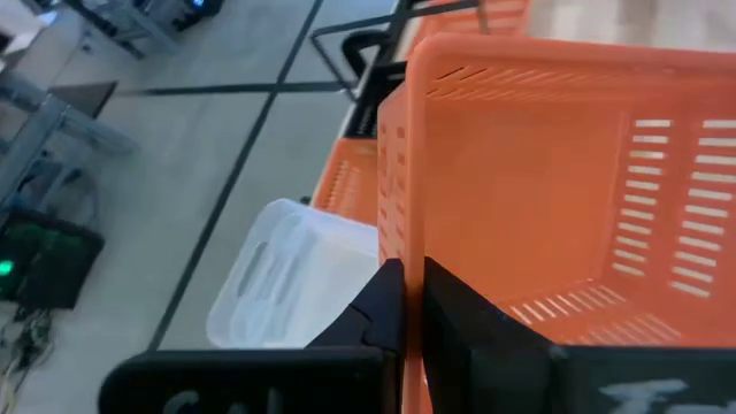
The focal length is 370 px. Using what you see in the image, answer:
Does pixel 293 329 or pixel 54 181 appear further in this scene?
pixel 54 181

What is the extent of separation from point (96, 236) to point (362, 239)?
2.710 metres

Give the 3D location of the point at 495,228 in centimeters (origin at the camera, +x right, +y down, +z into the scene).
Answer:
(6.1, 0.8, 18.3)

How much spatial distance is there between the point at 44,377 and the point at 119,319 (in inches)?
23.73

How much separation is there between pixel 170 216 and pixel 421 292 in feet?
8.011

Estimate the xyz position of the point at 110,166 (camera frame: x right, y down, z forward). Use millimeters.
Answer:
(-1970, -343, 2790)

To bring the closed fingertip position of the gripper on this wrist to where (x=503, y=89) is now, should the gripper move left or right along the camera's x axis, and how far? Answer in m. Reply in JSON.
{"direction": "right", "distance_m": 0.042}

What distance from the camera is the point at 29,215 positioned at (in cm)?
209.2

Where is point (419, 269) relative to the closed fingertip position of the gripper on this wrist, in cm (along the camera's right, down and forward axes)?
(0.2, -0.5, -1.8)

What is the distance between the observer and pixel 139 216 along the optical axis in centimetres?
235.7

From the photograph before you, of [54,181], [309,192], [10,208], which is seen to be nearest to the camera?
[309,192]

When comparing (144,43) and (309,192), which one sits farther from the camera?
(144,43)

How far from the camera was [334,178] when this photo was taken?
0.480m

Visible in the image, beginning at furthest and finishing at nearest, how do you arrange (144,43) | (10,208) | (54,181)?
1. (144,43)
2. (54,181)
3. (10,208)

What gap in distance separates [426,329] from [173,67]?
3.597 m

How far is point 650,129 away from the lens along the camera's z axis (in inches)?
7.22

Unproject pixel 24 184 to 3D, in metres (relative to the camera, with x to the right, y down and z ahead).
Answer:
(-2.358, -0.184, 2.505)

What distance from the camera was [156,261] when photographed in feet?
6.869

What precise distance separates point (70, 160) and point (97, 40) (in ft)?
5.313

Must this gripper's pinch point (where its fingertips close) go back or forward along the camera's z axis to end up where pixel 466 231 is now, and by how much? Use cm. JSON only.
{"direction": "forward", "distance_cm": 6.9}

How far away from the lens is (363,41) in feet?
2.066

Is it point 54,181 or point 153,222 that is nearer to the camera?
point 153,222

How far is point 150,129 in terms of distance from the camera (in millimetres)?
2765

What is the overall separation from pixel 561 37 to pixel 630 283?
426mm

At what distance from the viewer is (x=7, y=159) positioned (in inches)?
88.38

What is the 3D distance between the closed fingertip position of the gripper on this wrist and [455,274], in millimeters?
79

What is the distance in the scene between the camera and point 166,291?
195.2 cm
